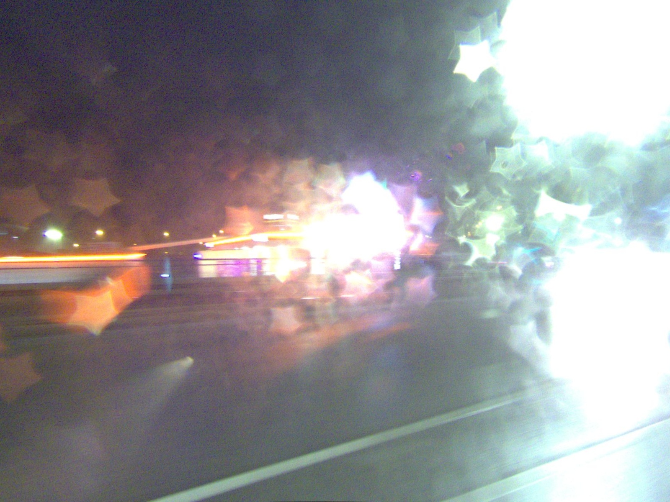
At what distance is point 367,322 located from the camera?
829 centimetres

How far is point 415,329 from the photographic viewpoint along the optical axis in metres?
7.96

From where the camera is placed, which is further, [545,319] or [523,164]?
[523,164]

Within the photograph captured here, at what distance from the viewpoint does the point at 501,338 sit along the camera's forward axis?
7302 mm

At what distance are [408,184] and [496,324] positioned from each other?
25.1 feet

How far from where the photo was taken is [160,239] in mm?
34959

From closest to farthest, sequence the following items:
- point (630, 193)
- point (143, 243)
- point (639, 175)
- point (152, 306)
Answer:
1. point (152, 306)
2. point (639, 175)
3. point (630, 193)
4. point (143, 243)

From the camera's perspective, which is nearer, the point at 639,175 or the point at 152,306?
the point at 152,306

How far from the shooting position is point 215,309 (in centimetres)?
828

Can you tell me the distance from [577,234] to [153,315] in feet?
204

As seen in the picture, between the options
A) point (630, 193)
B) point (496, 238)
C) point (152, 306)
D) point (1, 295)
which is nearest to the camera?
point (1, 295)

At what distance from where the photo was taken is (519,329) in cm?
807

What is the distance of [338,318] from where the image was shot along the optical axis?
8.55 metres

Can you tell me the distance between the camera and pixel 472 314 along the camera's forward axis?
31.6ft

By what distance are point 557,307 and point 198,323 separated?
905cm

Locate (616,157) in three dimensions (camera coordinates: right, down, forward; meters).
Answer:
(13.88, -4.43, 20.88)

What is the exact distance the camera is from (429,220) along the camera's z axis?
1366cm

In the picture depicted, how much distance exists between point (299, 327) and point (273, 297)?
368cm

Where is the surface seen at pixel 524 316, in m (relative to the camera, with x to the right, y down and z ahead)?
(4.41, 1.47, 9.74)

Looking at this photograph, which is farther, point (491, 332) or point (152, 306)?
point (152, 306)

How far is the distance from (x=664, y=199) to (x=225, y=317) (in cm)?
3193

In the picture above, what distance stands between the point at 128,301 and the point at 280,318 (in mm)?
4562

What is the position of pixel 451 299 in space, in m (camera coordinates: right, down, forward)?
(3.38, 1.37, 12.10)
